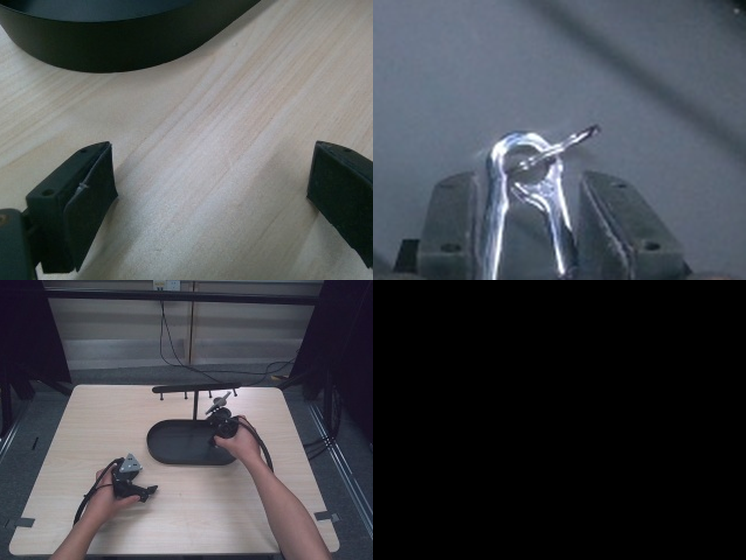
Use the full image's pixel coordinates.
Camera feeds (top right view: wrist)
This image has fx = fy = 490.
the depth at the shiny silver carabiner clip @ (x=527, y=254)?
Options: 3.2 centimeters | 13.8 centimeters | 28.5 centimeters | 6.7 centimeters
13.8 centimeters
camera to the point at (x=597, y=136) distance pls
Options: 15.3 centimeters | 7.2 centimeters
15.3 centimeters
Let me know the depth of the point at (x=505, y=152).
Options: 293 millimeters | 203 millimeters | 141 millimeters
141 millimeters
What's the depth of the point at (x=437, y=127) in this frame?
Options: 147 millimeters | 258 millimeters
147 millimeters
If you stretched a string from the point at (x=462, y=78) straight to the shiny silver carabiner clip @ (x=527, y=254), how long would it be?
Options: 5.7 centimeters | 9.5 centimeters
5.7 centimeters
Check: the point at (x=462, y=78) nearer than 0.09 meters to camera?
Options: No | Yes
No
